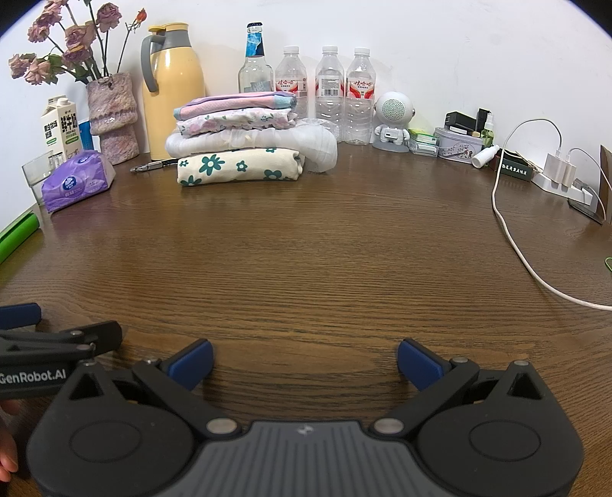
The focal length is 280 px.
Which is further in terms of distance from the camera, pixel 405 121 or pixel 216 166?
pixel 405 121

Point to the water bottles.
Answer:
[329,96]

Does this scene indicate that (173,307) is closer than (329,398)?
No

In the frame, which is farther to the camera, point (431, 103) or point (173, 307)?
point (431, 103)

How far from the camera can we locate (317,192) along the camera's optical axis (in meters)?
0.334

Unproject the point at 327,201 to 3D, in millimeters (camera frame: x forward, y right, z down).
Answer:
(313, 26, -83)

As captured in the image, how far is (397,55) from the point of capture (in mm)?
446

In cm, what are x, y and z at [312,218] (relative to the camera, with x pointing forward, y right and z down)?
(27.9, 0.8, -5.6)

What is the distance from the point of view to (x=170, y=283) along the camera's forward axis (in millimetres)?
199

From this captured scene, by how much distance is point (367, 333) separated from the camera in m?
0.164

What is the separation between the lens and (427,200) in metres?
0.329

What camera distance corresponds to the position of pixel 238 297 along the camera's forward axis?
0.188 meters

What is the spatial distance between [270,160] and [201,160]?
0.313 feet

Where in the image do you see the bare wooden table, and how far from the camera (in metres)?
(306,268), 0.214 metres

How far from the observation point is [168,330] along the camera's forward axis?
0.535ft

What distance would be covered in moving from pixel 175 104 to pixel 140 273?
42.7 cm

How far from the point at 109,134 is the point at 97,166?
246mm

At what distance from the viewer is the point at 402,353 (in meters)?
0.129

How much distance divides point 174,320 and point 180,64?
526mm
